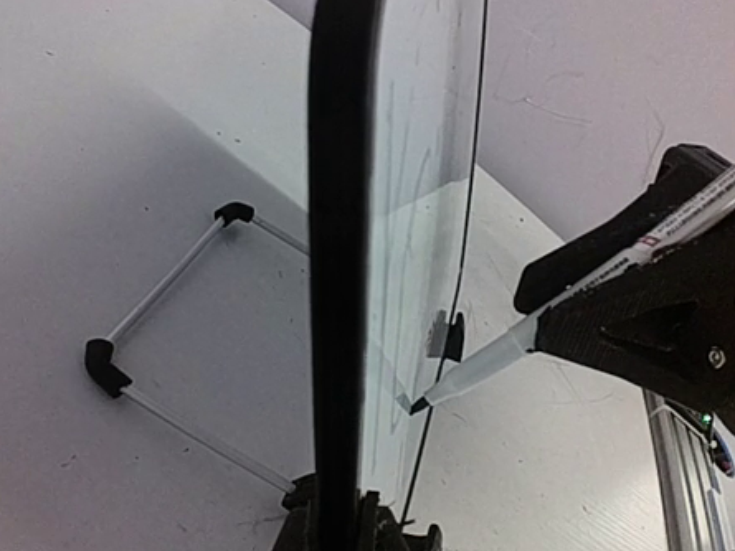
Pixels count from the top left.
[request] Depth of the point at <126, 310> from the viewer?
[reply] About 241mm from the camera.
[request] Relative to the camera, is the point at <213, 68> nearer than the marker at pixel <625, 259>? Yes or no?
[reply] No
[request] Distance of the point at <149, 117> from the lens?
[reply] I'd say 358mm.
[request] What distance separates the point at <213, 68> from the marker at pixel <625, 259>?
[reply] ~429mm
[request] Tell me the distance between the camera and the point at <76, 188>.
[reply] Close to 271mm.
